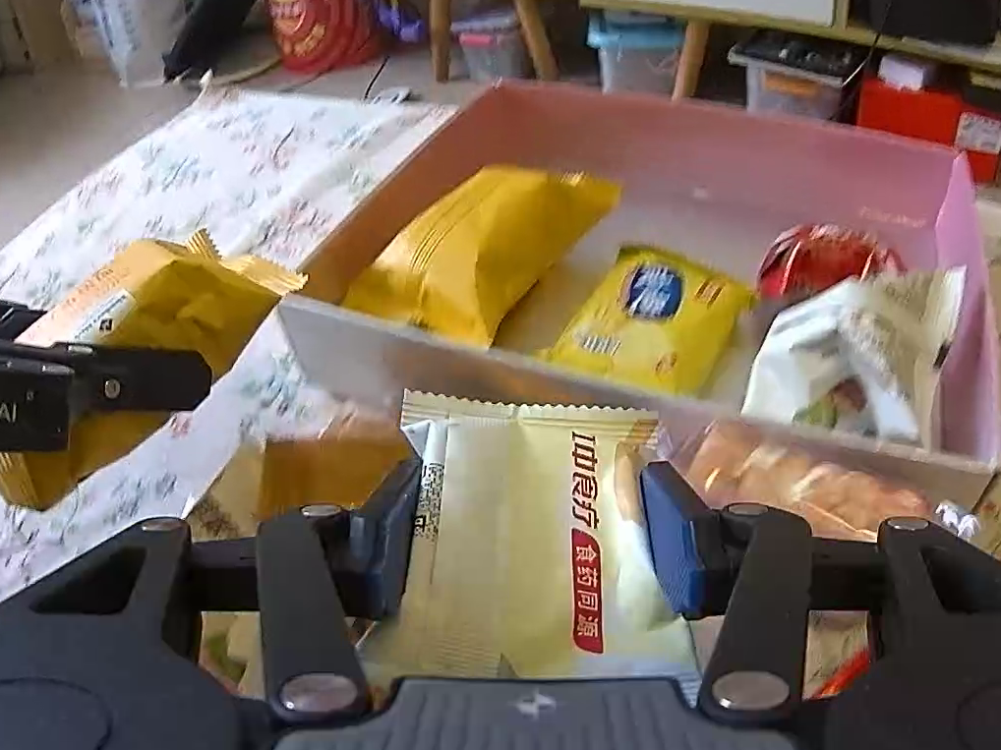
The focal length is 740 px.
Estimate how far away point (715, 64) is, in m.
1.075
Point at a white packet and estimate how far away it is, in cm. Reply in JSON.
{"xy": [853, 356], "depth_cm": 21.3}
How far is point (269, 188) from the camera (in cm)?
41.9
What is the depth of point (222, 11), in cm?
140.8
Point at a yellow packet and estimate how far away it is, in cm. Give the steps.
Position in the image: (481, 246)
Edge pixels: (434, 204), (529, 289)
Span in the image = √((529 - 434)² + (289 - 204)²) = 127 px
True span ≈ 5.0 cm
Distance from the camera = focal length × true span / span in the image = 740 × 5.0 / 127 = 29.1 cm
